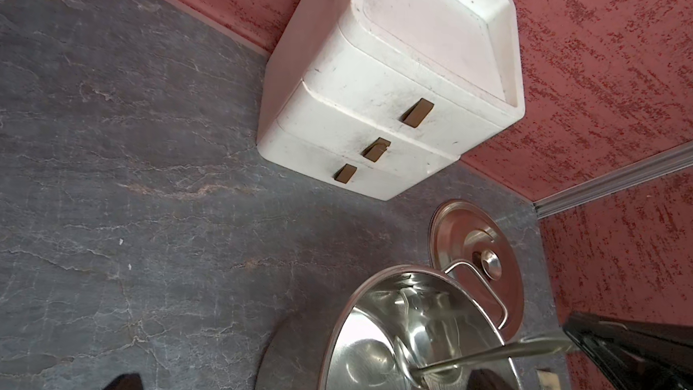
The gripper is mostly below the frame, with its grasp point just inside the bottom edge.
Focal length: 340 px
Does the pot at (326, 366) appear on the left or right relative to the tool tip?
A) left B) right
B
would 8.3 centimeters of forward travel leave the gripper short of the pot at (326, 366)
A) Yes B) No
A
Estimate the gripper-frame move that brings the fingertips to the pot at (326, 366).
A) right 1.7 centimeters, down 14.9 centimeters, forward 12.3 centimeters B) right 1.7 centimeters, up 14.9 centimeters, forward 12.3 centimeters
A
